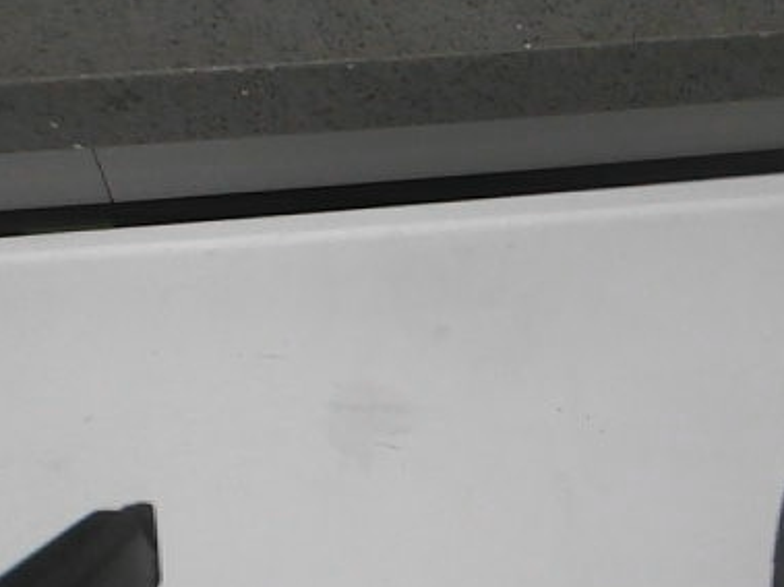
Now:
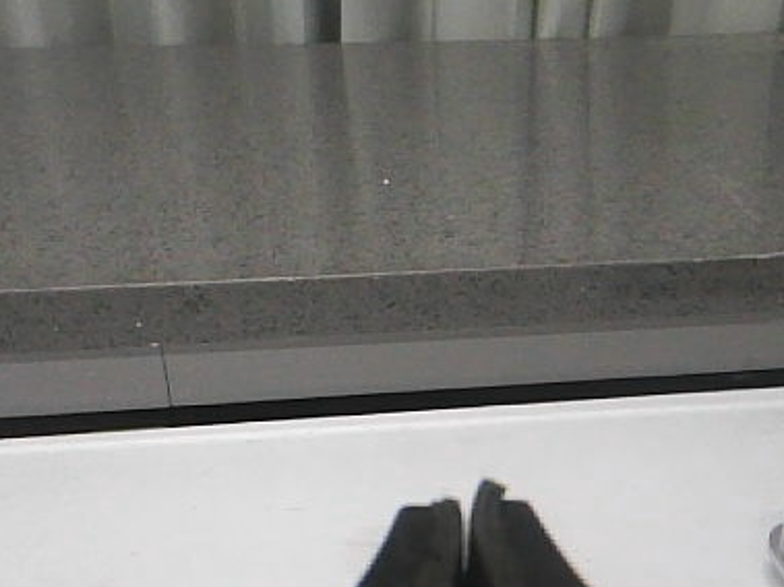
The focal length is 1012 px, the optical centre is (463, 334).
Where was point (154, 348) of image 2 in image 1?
[77, 149]
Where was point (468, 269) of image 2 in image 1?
[468, 52]
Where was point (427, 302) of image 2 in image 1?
[416, 93]
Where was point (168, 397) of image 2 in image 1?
[108, 194]
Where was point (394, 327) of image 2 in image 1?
[375, 121]
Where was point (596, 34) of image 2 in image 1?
out of view
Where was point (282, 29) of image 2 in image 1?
out of view
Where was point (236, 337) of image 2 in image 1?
[180, 136]
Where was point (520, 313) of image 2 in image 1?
[533, 101]
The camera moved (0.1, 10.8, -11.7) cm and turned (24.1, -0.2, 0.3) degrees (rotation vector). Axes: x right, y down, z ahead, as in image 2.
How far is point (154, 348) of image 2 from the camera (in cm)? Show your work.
Same point in image 1: (77, 149)
Lens distortion: small
Corrected for the turn = (77, 149) rotated by (-24.1, 0.2, -0.3) degrees = (76, 583)
Parallax in y = 583 − 348 = 235 px
Pixels from centre = 583 − 334 = 249 px
Depth = (focal length × move down − pixels from centre × move ahead) ÷ parallax = (1012 × 10.8 − 249 × (-11.7)) ÷ 235 = (10929.6 − (-2913.3)) ÷ 235 = 13842.9 ÷ 235 = 58.9 cm
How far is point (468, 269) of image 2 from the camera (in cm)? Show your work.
Same point in image 1: (468, 52)
Lens distortion: small
Corrected for the turn = (468, 52) rotated by (-24.1, 0.2, -0.3) degrees = (471, 486)
Parallax in y = 486 − 269 = 217 px
Pixels from centre = 486 − 334 = 152 px
Depth = (focal length × move down − pixels from centre × move ahead) ÷ parallax = (1012 × 10.8 − 152 × (-11.7)) ÷ 217 = (10929.6 − (-1778.4)) ÷ 217 = 12708 ÷ 217 = 58.6 cm
